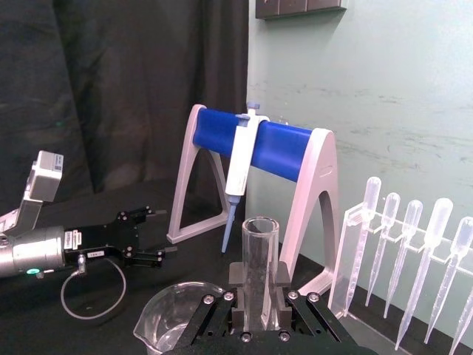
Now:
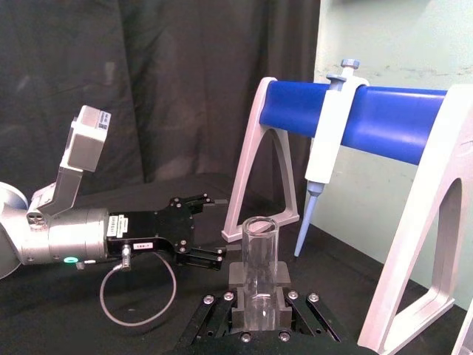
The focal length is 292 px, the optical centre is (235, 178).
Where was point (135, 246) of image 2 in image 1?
[89, 255]
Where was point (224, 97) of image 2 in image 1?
[166, 111]
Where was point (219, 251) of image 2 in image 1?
[159, 253]
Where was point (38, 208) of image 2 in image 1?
[3, 232]
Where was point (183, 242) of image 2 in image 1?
[129, 248]
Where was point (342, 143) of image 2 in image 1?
[251, 164]
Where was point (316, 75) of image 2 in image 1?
[249, 89]
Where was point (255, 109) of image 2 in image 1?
[189, 131]
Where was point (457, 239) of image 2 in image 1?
[334, 231]
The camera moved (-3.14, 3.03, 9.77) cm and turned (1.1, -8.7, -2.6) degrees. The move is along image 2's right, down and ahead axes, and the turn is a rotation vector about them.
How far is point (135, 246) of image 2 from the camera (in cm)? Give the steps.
Match in image 1: (89, 255)
Lens distortion: small
With the camera's turn undone = (89, 255) rotated by (-1.1, 8.7, 2.6) degrees = (137, 251)
Parallax in y = 251 − 246 = 5 px, too small to triangulate
Estimated depth ≈ 32.4 cm
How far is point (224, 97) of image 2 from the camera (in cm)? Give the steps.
Match in image 1: (166, 111)
Lens distortion: small
With the camera's turn undone = (166, 111) rotated by (-1.1, 8.7, 2.6) degrees = (215, 116)
Parallax in y = 116 − 97 = 19 px
Pixels from centre = 116 − 178 = -62 px
Depth = (focal length × move down − pixels from centre × move ahead) ÷ parallax = (292 × 3.03 − (-62) × 9.77) ÷ 19 = (884.76 − (-605.74)) ÷ 19 = 1490.5 ÷ 19 = 78.4 cm
